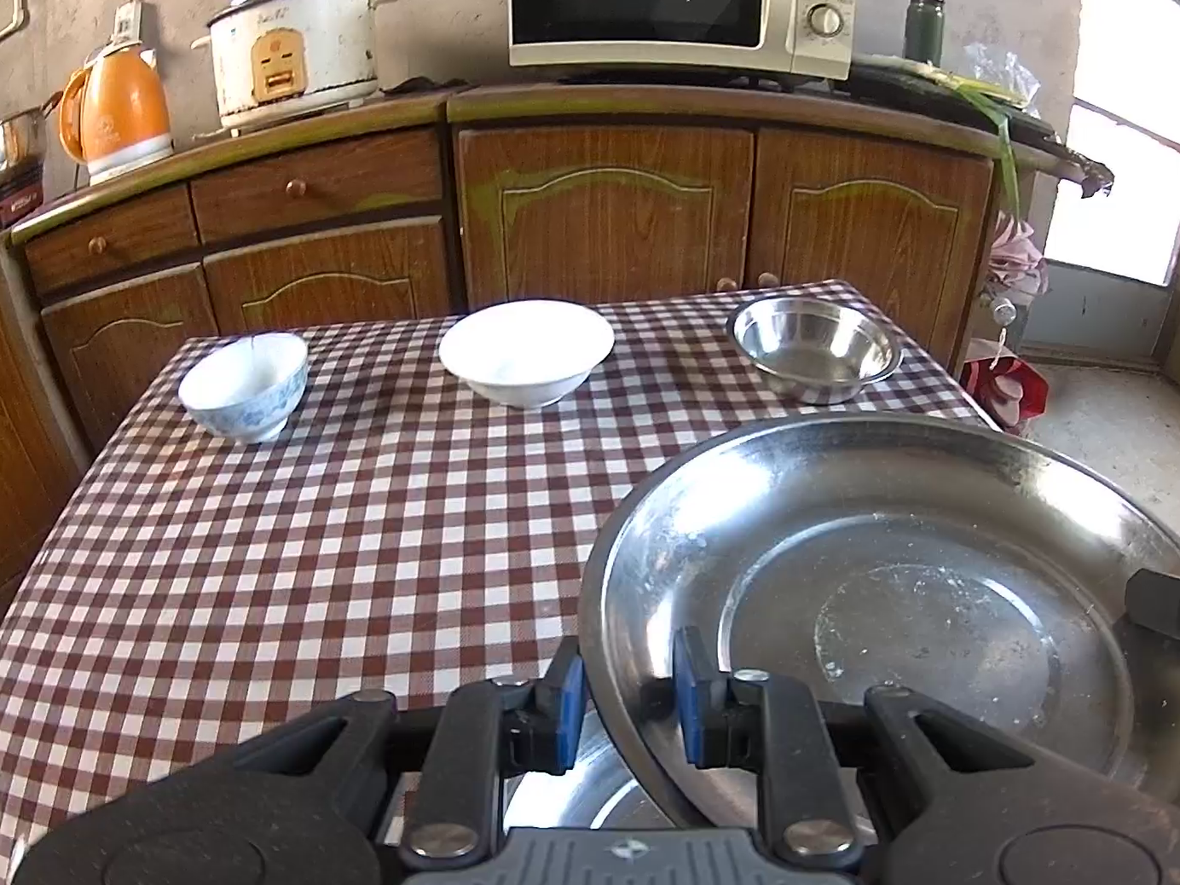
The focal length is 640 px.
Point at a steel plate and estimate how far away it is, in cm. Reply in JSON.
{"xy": [842, 552], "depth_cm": 20.8}
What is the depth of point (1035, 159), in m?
0.720
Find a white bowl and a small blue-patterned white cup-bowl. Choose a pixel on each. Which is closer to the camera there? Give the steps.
White bowl: pixel (520, 352), depth ~ 58.5 cm
Small blue-patterned white cup-bowl: pixel (255, 410), depth ~ 45.9 cm
Depths: 45.9 < 58.5
Closer to the camera: small blue-patterned white cup-bowl
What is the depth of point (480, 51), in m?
0.955
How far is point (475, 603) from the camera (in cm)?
38.5
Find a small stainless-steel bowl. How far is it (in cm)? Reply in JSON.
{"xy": [818, 352], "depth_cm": 61.5}
